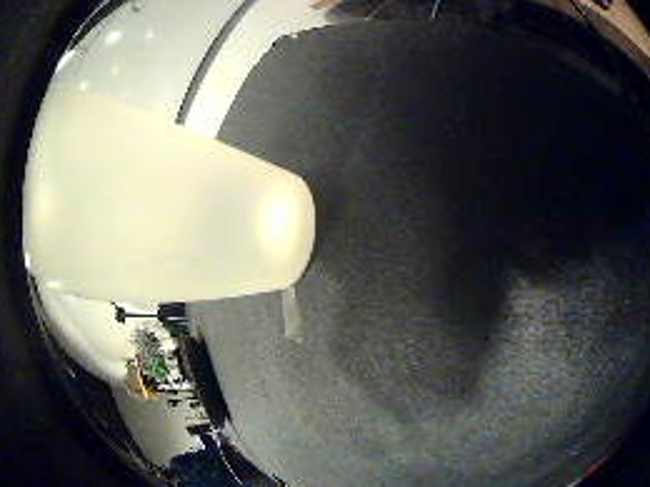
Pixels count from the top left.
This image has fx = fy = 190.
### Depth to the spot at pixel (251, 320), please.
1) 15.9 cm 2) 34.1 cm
1

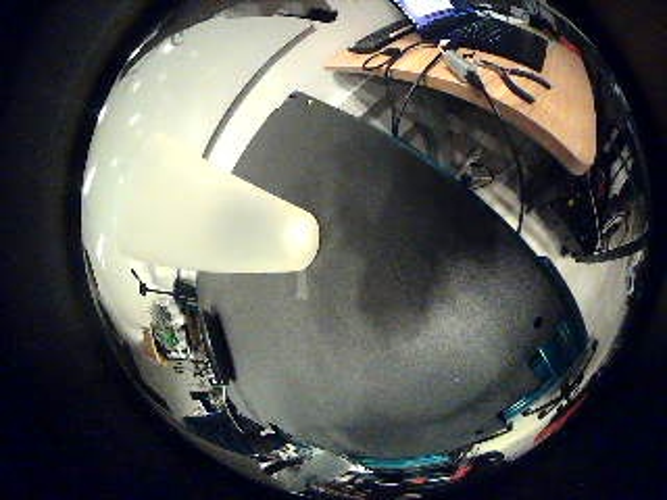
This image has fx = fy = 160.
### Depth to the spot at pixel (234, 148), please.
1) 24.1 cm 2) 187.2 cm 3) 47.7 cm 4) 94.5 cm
3

